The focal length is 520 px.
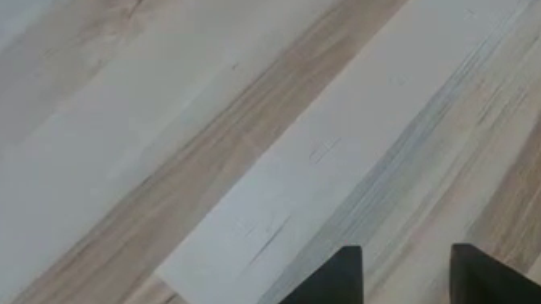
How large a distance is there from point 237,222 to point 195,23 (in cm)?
10.5

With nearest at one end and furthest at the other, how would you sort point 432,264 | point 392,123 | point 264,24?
point 432,264 → point 392,123 → point 264,24

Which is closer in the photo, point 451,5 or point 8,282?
point 8,282

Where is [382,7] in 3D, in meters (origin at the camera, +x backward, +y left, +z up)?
(-0.272, -0.059, 0.076)

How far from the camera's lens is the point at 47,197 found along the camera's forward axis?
0.832 ft

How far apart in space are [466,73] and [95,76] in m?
0.183

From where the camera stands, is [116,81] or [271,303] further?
[116,81]

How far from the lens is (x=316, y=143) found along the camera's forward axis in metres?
0.251

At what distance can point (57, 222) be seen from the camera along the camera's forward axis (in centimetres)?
24.9

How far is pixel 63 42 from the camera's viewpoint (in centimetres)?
27.8

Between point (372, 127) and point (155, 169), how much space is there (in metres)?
0.104

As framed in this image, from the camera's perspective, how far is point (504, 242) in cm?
22.9

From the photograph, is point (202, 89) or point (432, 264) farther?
point (202, 89)

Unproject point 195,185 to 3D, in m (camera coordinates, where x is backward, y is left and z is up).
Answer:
(-0.250, 0.033, -0.016)

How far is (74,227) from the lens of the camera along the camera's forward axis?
0.814 feet

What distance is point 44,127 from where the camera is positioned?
264mm

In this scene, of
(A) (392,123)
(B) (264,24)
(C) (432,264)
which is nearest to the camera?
(C) (432,264)

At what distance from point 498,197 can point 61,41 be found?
226mm

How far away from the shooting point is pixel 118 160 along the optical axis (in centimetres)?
25.7

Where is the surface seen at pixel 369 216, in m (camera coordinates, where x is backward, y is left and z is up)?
(-0.238, -0.046, -0.030)

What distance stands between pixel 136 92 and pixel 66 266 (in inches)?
3.35

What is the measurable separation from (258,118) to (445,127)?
92mm

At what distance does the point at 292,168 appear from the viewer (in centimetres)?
24.9
